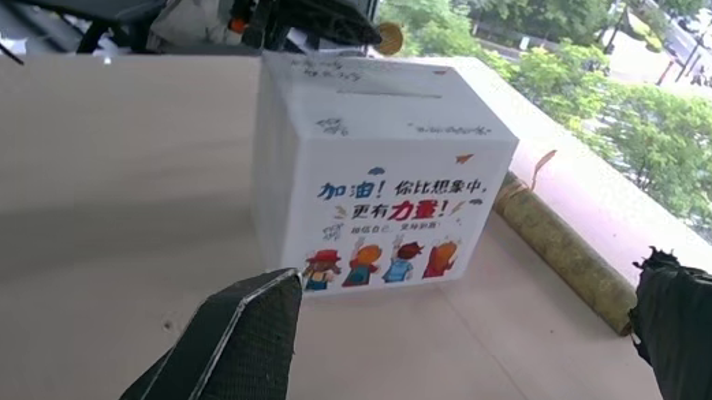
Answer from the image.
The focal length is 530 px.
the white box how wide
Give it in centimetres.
21.7 centimetres
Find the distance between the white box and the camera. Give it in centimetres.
40.7 centimetres
